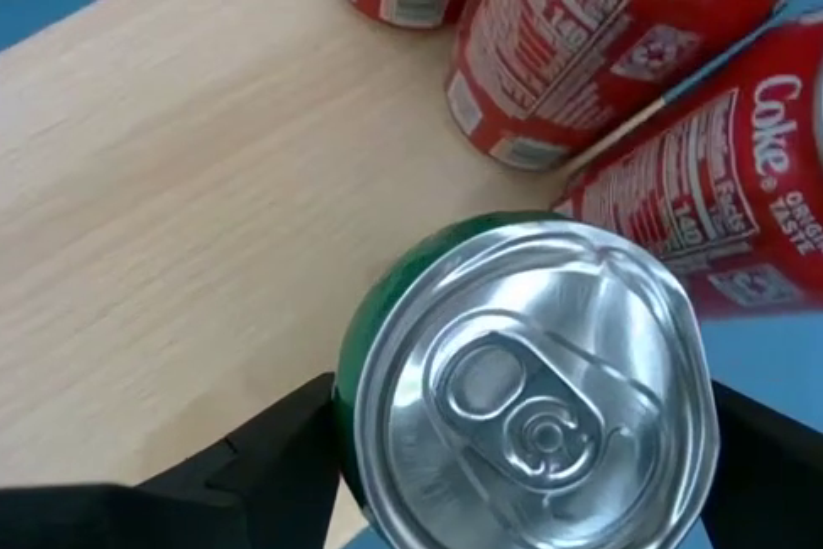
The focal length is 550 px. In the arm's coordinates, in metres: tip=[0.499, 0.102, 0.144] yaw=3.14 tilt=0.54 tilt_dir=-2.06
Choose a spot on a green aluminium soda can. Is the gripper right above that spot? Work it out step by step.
Green aluminium soda can: at (523, 394)
Going straight down, the gripper lands at: (520, 401)
Gap right in the image ≈ -0.011 m
Gap up in the image ≈ 0.003 m
Image right, in the arm's axes = (cos(yaw), sin(yaw)) = (cos(3.14), sin(3.14)) = (-1.000, 0.002)
Image up, in the arm's axes = (-sin(yaw), cos(yaw)) = (-0.002, -1.000)
Move = gap right * image right + gap up * image up = -0.011 * (-1.000, 0.002) + 0.003 * (-0.002, -1.000) = (0.011, -0.003) m
Goal = tip + move = (0.499, 0.102) + (0.011, -0.003) = (0.510, 0.099) m
Length of the move = sqrt(0.011^2 + (-0.003)^2) = 0.011 m
Lined up (within 0.02 m)? 0.011 < 0.02, so yes
